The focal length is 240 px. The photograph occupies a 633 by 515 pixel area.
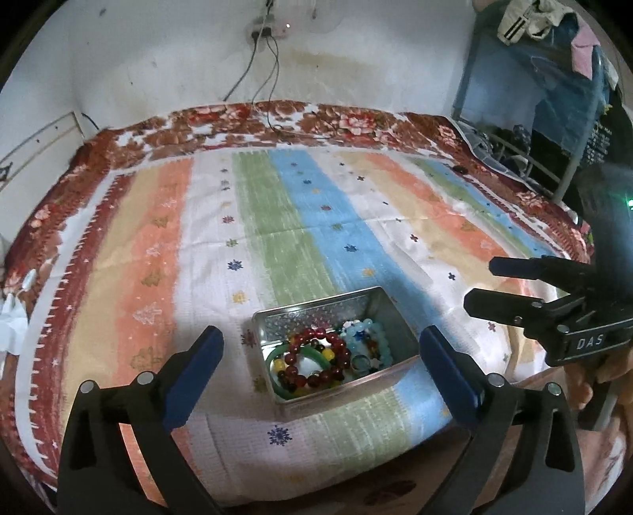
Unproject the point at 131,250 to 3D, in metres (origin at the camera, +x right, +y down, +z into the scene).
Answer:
(-0.325, -0.020, 0.326)

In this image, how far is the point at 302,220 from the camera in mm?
441

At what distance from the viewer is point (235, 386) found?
0.216 meters

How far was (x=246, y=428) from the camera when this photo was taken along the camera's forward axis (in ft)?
0.606

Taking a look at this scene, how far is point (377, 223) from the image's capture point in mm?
467

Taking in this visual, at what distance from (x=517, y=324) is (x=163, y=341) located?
32.4 centimetres

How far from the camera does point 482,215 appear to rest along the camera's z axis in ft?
1.914

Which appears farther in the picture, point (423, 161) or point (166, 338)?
point (423, 161)

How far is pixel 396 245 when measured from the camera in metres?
0.427

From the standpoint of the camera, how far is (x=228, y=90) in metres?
0.839

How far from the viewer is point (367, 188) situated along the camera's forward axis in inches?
22.28

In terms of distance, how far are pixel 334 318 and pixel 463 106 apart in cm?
163.5

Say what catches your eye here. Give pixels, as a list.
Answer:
- blue metal rack [585,134]
- white wall [158,60]

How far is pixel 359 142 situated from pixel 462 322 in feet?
2.658

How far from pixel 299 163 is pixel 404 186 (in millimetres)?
299

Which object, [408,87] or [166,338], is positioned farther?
[408,87]

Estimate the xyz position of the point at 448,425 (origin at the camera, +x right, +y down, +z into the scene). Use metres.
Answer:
(0.156, 0.200, 0.217)
